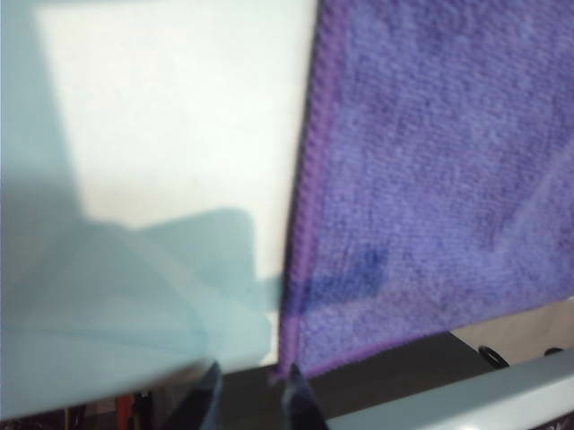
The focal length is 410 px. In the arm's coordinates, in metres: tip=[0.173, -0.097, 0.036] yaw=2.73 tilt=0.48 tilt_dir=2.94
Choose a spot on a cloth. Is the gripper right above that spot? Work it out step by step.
Cloth: at (433, 226)
Spot straight below the gripper: (235, 343)
Gap right in the picture ≈ 0.060 m
Gap up in the picture ≈ 0.024 m
Picture right, in the arm's axes = (cos(yaw), sin(yaw)) = (cos(2.73), sin(2.73)) = (-0.916, 0.400)
Picture up, in the arm's axes = (-sin(yaw), cos(yaw)) = (-0.400, -0.916)
Move = gap right × picture right + gap up × picture up = 0.060 × (-0.916, 0.400) + 0.024 × (-0.400, -0.916) = (-0.065, 0.002) m
Target = tip + move = (0.173, -0.097) + (-0.065, 0.002) = (0.108, -0.095) m
Length of the move = √((-0.065)² + 0.002²) = 0.065 m
Lined up (within 0.02 m)? 0.065 ≥ 0.02, so no
